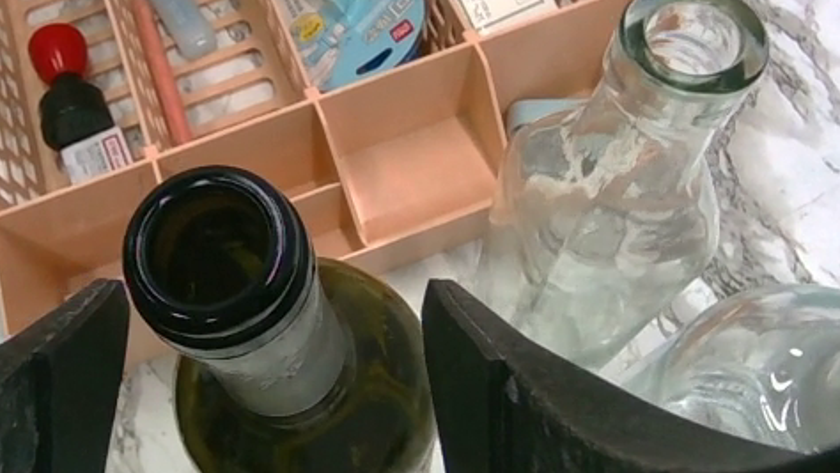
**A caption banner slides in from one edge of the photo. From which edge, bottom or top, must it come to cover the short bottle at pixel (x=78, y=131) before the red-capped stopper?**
bottom

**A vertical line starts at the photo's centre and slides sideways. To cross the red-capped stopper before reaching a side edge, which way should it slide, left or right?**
left

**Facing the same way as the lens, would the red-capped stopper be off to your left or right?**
left

